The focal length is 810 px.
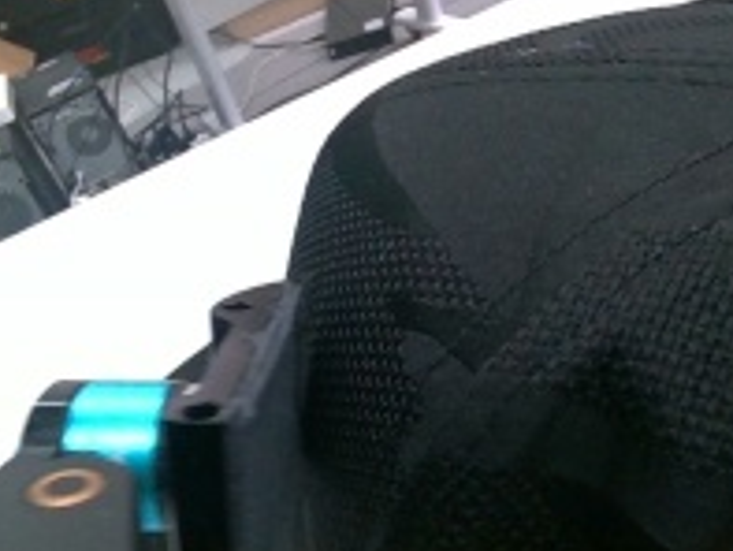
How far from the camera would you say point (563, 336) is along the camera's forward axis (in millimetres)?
75

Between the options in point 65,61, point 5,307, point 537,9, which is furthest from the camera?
point 65,61

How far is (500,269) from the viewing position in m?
0.083

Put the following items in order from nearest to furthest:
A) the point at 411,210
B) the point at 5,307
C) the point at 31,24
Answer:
1. the point at 411,210
2. the point at 5,307
3. the point at 31,24

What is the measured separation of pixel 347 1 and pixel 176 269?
2.199 m

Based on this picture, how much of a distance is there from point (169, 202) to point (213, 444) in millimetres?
315

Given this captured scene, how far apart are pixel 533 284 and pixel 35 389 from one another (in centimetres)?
25.1

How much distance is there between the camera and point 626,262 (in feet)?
0.253

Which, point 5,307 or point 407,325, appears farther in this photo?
point 5,307

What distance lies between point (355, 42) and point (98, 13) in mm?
924

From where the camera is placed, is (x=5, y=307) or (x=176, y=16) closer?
(x=5, y=307)

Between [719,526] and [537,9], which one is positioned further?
[537,9]

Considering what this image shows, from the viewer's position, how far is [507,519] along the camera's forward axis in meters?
0.076

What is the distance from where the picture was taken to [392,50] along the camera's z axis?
2097mm

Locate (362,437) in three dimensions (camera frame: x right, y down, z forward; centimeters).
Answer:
(0.0, 1.7, 8.7)

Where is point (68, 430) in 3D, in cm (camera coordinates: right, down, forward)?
(-2.9, 1.5, 8.0)

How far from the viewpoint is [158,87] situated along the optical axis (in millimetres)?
2457

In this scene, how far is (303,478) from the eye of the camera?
0.309 feet

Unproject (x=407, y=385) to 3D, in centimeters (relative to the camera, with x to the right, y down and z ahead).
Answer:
(0.4, 1.1, 8.4)

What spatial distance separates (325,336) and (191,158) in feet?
1.088

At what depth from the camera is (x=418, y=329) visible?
8.5 cm

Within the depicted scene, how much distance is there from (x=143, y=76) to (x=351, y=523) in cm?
266.3

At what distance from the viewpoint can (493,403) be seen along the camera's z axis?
76mm
